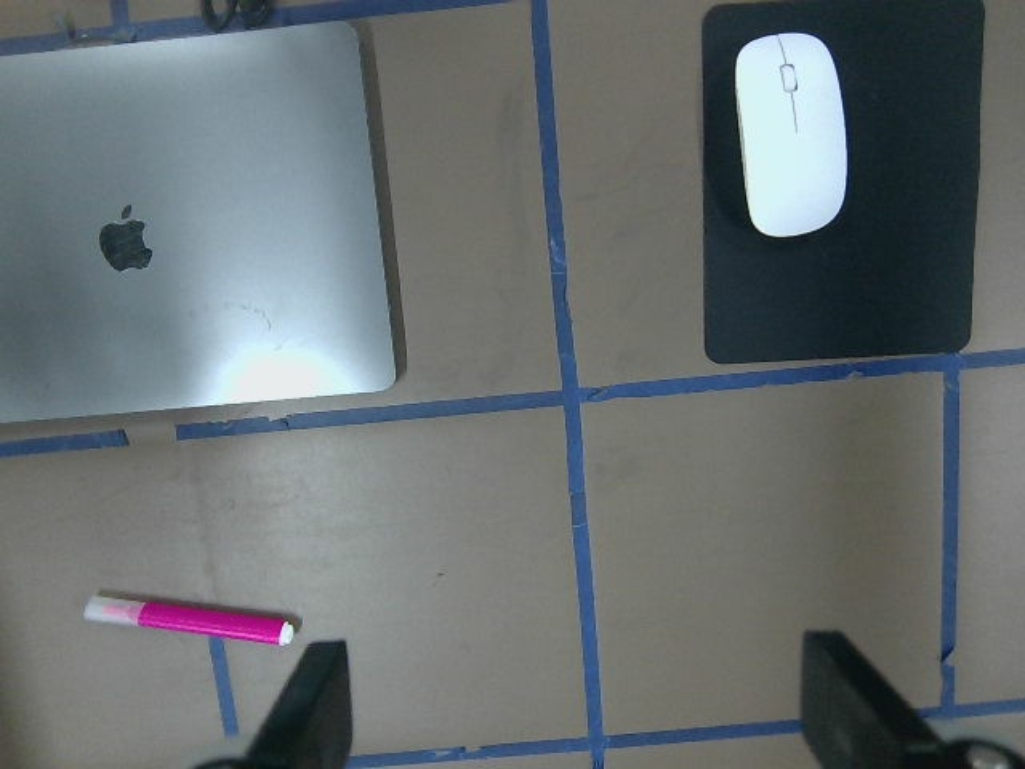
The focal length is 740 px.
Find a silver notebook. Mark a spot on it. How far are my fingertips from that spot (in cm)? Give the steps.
Where the fingertips would meet: at (570, 652), depth ≈ 16.0 cm
Silver notebook: at (194, 263), depth ≈ 44.8 cm
Ahead = object depth - fingertip depth = 44.8 - 16.0 = 28.8 cm
Right of the fingertips ≈ -20.5 cm
Down from the fingertips ≈ -13.0 cm
Straight-line distance = √(ahead² + right² + down²) = √(28.8² + (-20.5)² + (-13.0)²) = 37.7 cm
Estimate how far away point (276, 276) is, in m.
0.450
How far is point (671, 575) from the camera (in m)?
0.489
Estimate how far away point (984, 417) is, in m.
0.470
